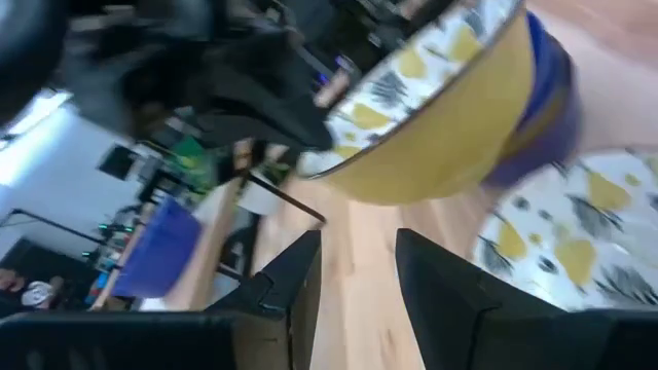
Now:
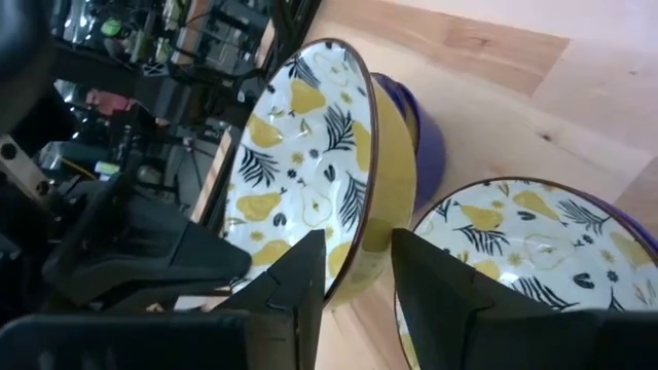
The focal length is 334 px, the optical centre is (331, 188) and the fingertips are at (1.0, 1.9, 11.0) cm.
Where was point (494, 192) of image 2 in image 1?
[635, 164]
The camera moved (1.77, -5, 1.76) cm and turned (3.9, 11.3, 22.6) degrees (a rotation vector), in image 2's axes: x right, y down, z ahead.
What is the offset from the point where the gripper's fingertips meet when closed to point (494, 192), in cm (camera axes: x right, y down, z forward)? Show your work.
Match in image 1: (635, 164)
Lens distortion: small
With the camera's turn undone = (635, 164) rotated by (-3.9, -11.3, -22.6) degrees = (508, 101)
Shift in y = 101 - 192 = -91 px
Pixels from centre = 101 - 188 = -87 px
Depth = (focal length * move down - pixels from centre * move ahead) / shift = (334 * (-5) - (-87) * 1.76) / (-91) = (-1670 - (-153.12)) / (-91) = -1516.88 / (-91) = 16.7 cm
Right of the camera = (x - centre x) * depth / focal length = (494 - 331) * 16.7 / 334 = 8.2 cm
Down from the camera = (y - centre y) * depth / focal length = (192 - 188) * 16.7 / 334 = 0.2 cm
Offset = (right, down, depth) - fingertips = (8.2, 0.2, 16.7) - (1.0, 1.9, 11.0) = (7.2, -1.7, 5.7) cm
Would closing now pinch that exact spot? no
